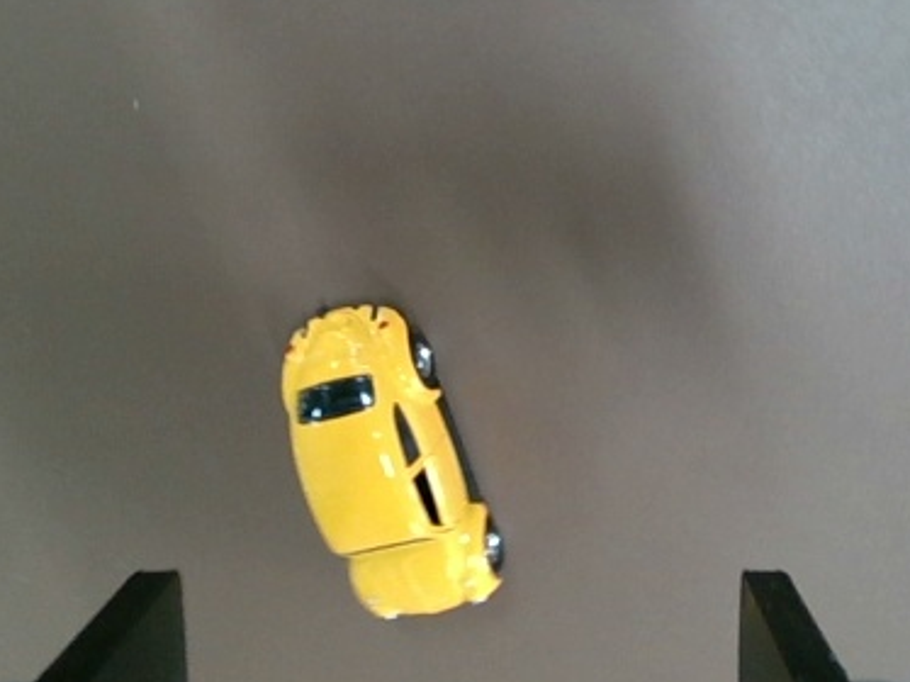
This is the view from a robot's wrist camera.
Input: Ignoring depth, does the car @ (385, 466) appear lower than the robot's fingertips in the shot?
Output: no
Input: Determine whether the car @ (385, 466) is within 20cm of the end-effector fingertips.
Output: yes
